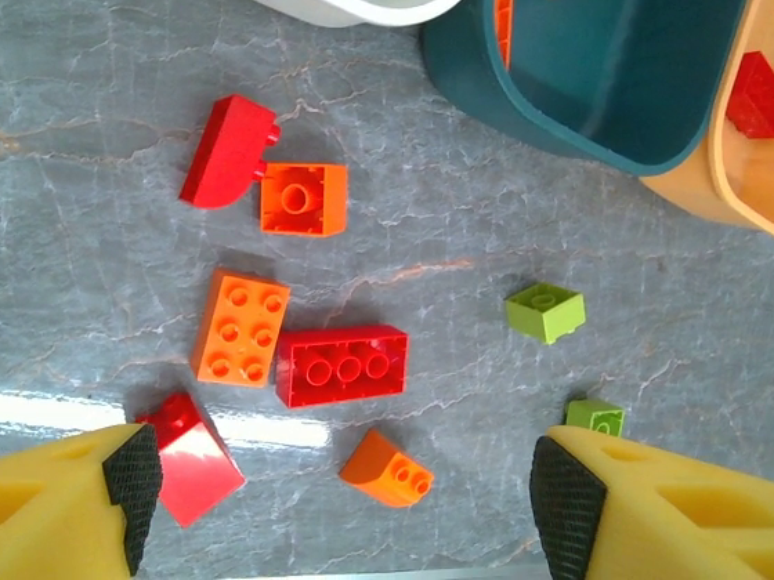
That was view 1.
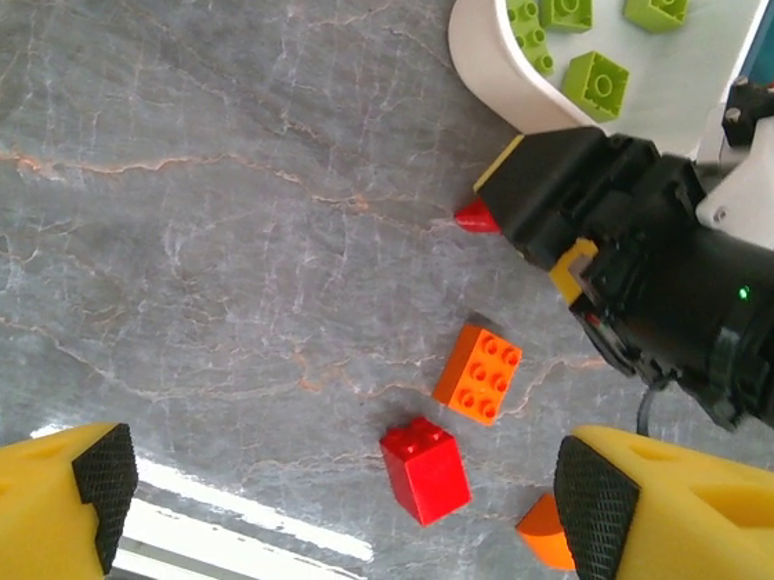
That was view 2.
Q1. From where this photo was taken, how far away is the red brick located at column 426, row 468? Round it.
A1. Around 28 centimeters.

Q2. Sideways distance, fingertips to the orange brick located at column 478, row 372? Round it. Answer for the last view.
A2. 7 centimeters to the right, approximately.

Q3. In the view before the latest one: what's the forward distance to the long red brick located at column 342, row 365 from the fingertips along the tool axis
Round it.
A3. Roughly 15 centimeters ahead of the tips.

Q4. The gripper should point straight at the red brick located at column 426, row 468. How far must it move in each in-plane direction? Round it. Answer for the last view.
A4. About 4 centimeters to the right and 15 centimeters down.

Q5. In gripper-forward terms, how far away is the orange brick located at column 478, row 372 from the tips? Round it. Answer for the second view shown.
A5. The orange brick located at column 478, row 372: 18 centimeters.

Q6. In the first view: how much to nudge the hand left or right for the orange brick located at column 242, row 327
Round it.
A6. Something like 5 centimeters to the left.

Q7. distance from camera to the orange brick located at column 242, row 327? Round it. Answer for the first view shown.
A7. The orange brick located at column 242, row 327 sits about 24 centimeters away.

